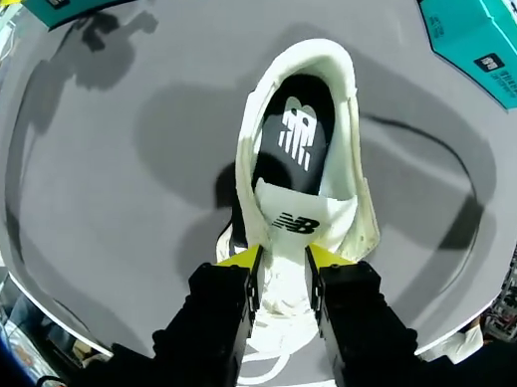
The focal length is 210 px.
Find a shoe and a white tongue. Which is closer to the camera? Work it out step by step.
Shoe: at (301, 183), depth ~ 17.4 cm
White tongue: at (303, 219), depth ~ 11.9 cm
Comparison: 11.9 < 17.4
Closer to the camera: white tongue
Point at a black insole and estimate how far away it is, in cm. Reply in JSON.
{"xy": [298, 121], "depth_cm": 17.2}
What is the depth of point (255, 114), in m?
0.125
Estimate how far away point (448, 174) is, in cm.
25.7
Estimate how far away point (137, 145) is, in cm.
19.1
